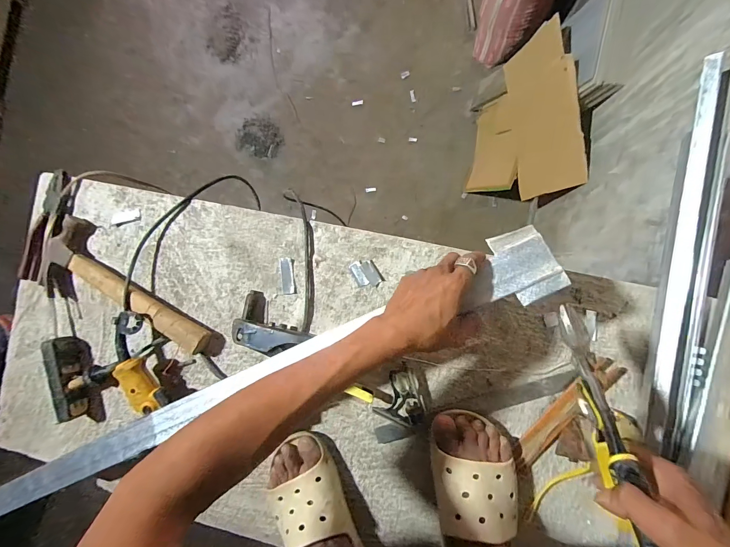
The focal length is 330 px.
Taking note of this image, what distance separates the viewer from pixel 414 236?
5.430 feet

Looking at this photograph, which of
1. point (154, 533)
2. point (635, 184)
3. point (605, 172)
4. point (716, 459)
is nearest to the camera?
point (154, 533)

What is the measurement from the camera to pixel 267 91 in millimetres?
1696

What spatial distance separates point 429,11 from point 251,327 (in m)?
1.78

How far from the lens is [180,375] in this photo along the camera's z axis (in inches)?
21.53

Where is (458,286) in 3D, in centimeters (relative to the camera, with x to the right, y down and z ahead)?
(9.5, 1.3, 33.9)

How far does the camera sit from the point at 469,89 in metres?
1.56

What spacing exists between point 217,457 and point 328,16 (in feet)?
6.53

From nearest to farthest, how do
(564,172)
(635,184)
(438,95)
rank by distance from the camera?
(635,184) < (564,172) < (438,95)

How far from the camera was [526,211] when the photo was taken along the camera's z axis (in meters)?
1.51

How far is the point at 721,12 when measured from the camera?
0.67 metres

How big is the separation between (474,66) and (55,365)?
180.6 centimetres

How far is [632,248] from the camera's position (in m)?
0.78

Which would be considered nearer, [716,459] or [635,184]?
[716,459]

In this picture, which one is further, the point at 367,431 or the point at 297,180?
the point at 297,180

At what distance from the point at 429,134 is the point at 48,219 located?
1451 mm

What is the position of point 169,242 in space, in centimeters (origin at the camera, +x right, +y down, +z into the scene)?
(-32.7, -5.1, 55.7)

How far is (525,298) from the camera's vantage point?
14.27 inches

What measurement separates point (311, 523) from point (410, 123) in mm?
1594

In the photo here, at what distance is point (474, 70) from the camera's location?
1.55 m

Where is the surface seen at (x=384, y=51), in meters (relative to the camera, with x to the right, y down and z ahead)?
(0.091, -1.047, 1.578)

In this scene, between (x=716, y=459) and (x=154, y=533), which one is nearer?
(x=154, y=533)

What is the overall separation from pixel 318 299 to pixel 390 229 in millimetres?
1166
